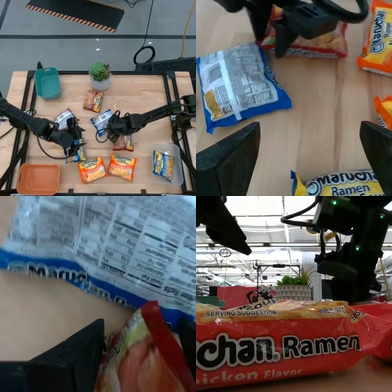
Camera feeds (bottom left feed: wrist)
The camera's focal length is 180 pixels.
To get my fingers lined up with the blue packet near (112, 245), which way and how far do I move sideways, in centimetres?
Left 1.6 cm.
